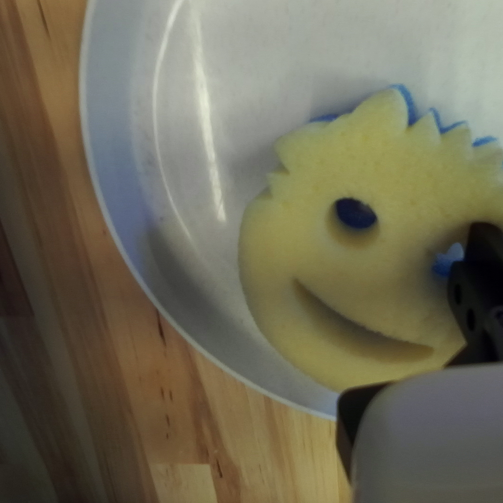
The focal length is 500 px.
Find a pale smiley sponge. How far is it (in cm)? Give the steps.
Pixel: (345, 290)
Opposite edges: (295, 364), (441, 126)
Size in the image = sqrt((441 - 295)^2 + (364 - 126)^2) = 279 px
Actual size: about 9.4 cm
Depth = focal length * actual size / size in the image = 500 * 9.4 / 279 = 16.8 cm
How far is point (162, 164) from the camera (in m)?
0.196
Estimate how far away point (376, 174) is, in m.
0.150
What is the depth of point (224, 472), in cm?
27.7
